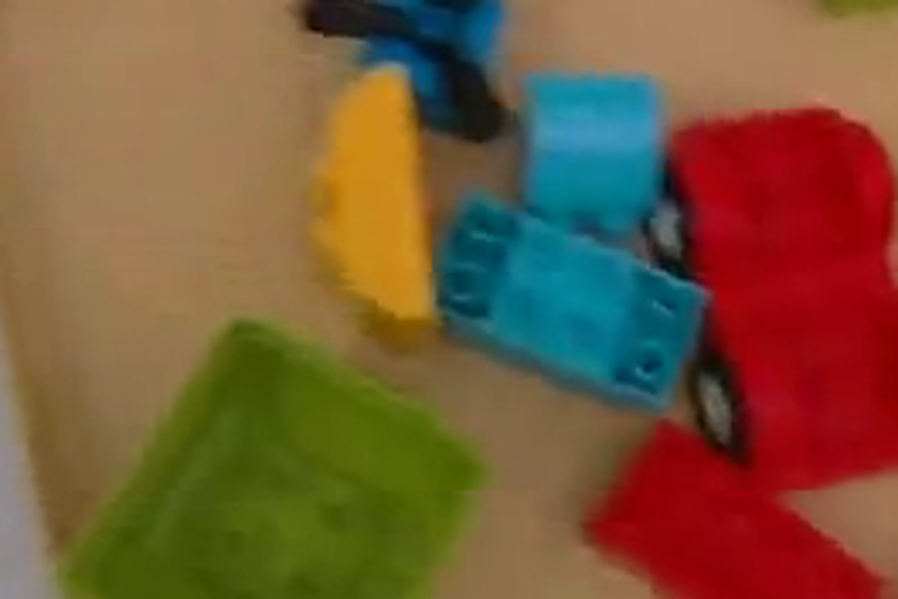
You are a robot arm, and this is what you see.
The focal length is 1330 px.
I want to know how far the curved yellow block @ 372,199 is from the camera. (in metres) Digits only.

0.307

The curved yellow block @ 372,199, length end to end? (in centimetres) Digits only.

6.0

